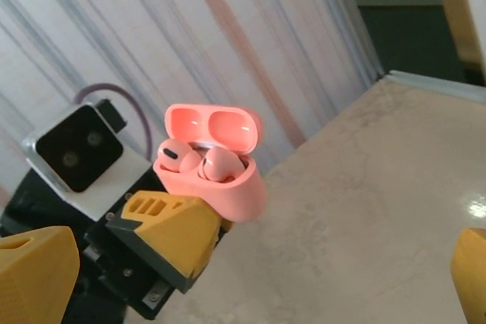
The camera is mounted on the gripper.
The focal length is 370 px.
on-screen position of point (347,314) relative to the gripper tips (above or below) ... Below.
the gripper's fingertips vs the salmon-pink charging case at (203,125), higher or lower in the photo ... Lower.
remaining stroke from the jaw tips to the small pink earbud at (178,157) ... 8.2 cm.
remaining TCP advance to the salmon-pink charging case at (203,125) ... 8.9 cm.
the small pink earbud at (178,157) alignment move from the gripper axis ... Left by 4.3 cm, down by 2.5 cm.
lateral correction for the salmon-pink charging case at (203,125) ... Left.
